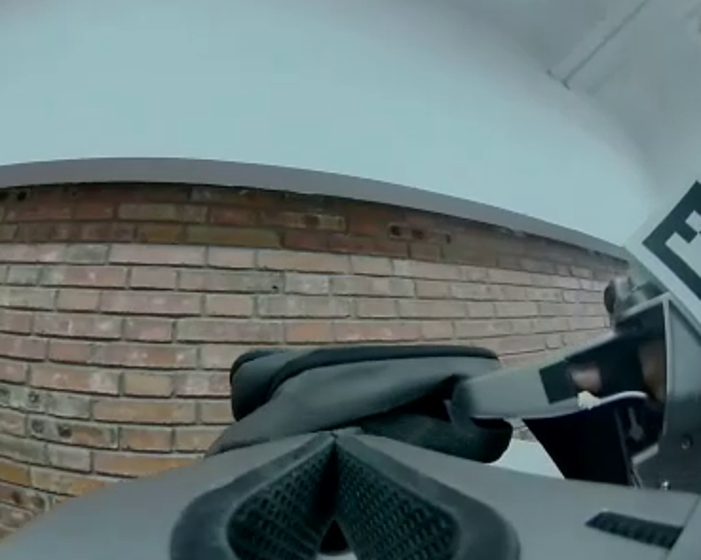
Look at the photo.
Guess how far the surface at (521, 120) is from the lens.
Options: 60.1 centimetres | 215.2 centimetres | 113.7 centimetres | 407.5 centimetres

113.7 centimetres

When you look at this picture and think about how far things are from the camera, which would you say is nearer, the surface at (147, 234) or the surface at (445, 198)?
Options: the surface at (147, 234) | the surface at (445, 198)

the surface at (147, 234)

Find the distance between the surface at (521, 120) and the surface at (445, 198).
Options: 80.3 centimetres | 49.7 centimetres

80.3 centimetres

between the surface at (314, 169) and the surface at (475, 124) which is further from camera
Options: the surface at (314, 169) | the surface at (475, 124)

the surface at (475, 124)

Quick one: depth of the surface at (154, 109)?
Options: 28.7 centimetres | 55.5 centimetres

55.5 centimetres

